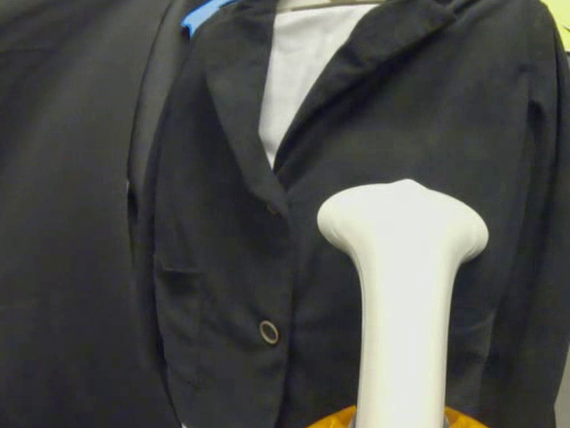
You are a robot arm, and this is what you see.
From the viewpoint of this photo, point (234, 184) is 12.6 in away.
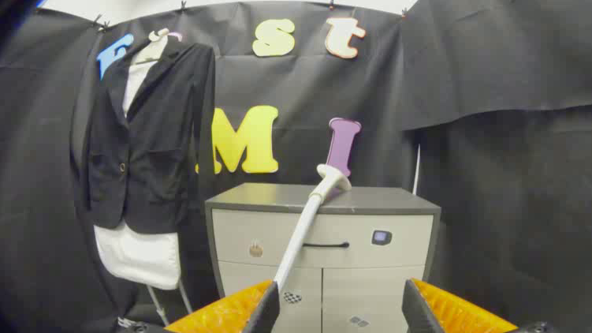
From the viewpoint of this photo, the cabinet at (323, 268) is 21.0 in away.
